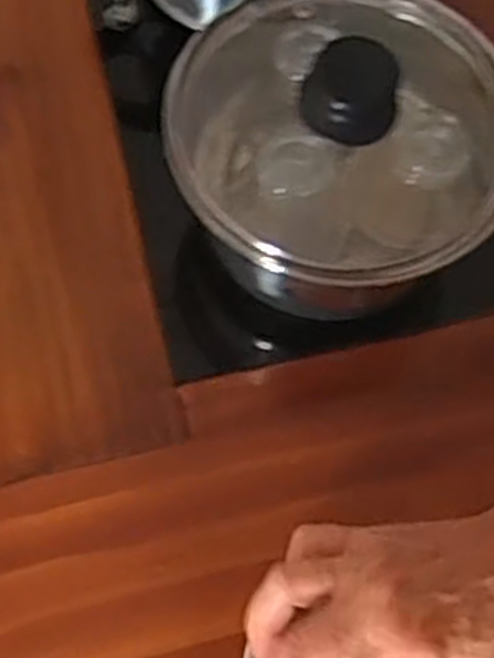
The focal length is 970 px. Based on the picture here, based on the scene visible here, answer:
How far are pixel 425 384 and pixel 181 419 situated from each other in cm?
12.3

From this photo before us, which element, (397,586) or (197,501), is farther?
(197,501)

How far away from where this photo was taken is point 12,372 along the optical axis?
0.479 m

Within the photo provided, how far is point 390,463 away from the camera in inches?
18.56

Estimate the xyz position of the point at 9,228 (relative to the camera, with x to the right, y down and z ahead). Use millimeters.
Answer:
(-125, -53, 508)

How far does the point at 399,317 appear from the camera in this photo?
1.652 ft

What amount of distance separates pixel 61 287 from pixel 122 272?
0.107 ft

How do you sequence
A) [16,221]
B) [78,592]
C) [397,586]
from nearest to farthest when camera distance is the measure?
[397,586] < [78,592] < [16,221]

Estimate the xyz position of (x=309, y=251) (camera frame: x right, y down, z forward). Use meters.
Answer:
(0.029, -0.036, 0.446)

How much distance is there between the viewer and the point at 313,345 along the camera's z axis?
1.689ft

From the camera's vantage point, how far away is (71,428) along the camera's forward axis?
47.2 centimetres

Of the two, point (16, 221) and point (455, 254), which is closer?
point (455, 254)

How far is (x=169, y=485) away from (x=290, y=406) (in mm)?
70

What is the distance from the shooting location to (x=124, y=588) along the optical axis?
44.9 centimetres

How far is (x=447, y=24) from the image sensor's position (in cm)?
46.2

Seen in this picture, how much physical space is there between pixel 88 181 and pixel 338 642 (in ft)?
0.889

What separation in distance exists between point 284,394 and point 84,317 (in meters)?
0.108

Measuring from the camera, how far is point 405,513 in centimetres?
46.6

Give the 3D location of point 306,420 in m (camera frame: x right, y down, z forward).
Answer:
(0.029, 0.045, 0.477)

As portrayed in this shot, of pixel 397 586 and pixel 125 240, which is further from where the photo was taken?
pixel 125 240

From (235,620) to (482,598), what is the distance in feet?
0.367

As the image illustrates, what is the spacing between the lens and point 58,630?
1.449 feet

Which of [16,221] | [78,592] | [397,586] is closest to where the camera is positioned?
[397,586]
